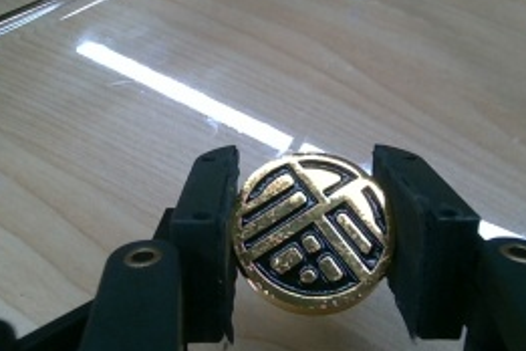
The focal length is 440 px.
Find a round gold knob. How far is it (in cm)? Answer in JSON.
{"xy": [313, 239], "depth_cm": 8.4}
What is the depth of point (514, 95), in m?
0.164
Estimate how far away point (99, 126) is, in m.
0.159
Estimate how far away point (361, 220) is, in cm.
8.5
